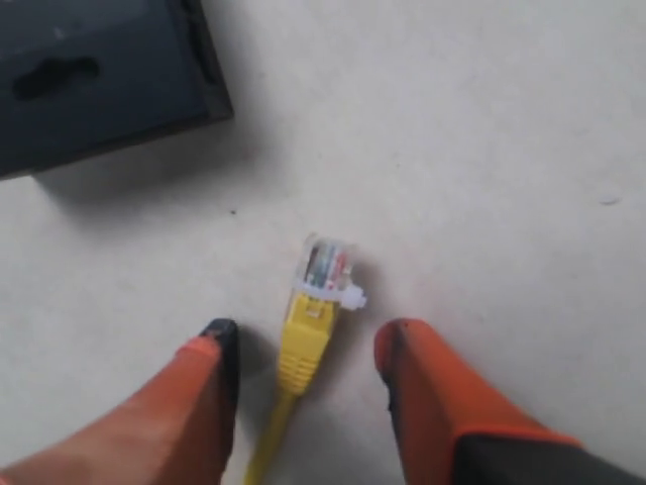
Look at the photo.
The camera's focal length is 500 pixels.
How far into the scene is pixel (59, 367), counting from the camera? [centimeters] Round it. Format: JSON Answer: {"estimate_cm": 13}
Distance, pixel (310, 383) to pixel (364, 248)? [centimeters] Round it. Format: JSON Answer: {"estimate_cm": 4}
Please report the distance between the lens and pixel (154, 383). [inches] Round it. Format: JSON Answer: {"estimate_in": 3}
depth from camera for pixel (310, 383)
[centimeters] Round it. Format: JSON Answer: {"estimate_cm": 13}
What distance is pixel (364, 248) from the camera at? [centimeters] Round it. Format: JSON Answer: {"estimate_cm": 12}
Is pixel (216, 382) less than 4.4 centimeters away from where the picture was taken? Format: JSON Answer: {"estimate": false}
